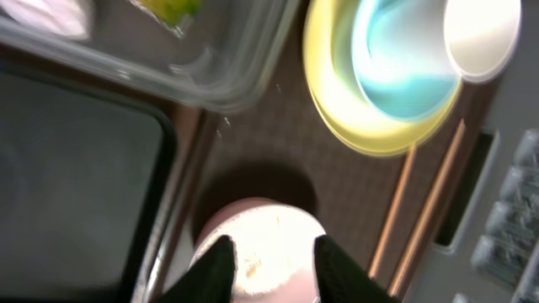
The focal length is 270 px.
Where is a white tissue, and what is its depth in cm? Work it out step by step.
Pixel: (51, 13)
Edges: (16, 20), (90, 20)
Span in the image = 90 - 16 = 74 px
Real span ≈ 3.9 cm
Depth = focal length · real span / span in the image = 270 · 3.9 / 74 = 14.2 cm
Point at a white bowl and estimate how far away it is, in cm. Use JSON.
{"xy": [264, 240], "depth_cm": 25.5}
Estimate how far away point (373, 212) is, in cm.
30.2
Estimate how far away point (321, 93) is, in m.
0.241
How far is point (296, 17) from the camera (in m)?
0.225
